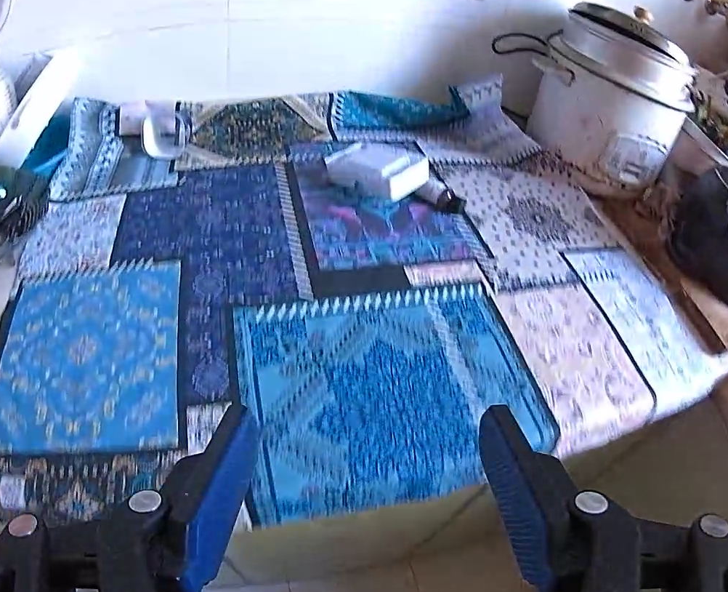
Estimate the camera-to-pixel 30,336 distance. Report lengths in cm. About 33.4 centimeters from the camera.
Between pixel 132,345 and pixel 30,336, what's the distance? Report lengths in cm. Looks like 11.5 centimeters.
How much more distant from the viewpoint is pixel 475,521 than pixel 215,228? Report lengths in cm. About 21.1 centimeters.
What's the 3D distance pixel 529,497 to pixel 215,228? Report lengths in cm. About 44.7 centimeters.
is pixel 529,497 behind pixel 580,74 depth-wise nope
